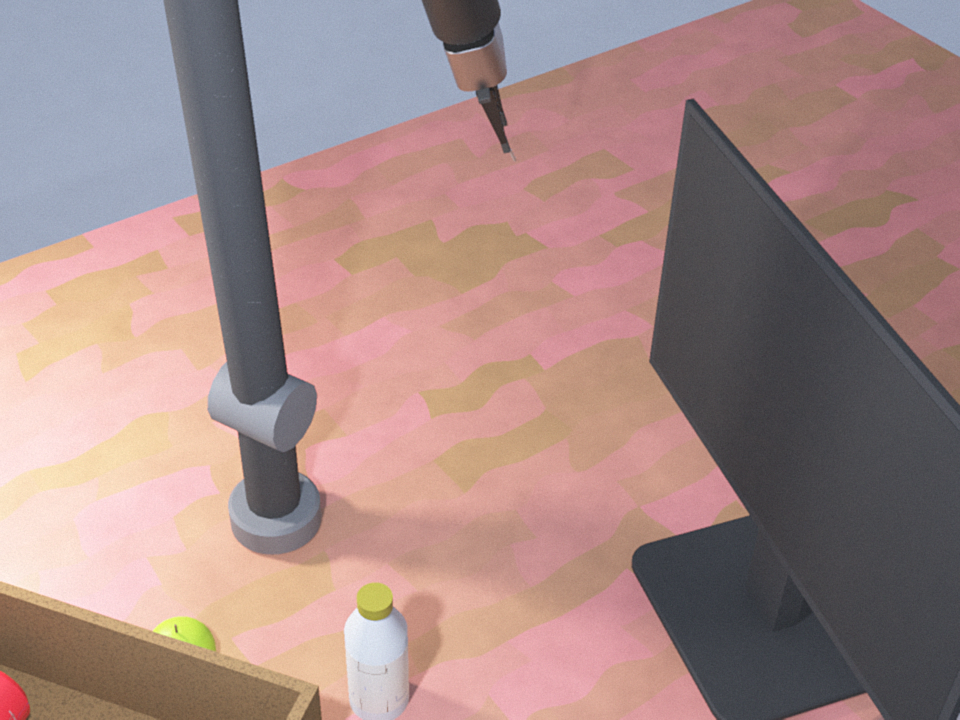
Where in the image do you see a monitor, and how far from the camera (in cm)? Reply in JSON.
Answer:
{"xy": [800, 465], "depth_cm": 116.1}

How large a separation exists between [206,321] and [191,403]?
136 mm

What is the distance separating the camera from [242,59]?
103.0cm

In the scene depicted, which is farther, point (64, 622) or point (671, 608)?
point (671, 608)

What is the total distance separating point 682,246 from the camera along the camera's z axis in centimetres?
128.9

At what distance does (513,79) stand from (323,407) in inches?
90.03

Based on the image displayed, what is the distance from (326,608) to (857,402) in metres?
0.55

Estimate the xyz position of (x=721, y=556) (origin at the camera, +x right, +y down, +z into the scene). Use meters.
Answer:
(0.236, 0.192, 1.373)

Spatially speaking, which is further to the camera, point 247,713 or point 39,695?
point 39,695

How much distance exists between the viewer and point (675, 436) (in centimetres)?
150.7

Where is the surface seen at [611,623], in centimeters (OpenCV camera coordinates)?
(12.4, 24.8, 132.3)

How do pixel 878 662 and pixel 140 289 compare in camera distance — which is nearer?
pixel 878 662

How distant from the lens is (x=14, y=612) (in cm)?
119.8

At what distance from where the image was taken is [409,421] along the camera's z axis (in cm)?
151.5

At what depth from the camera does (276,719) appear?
3.804ft

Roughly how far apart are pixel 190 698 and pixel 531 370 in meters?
0.57

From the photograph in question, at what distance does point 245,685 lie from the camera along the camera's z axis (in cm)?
114.2

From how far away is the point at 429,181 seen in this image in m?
1.84
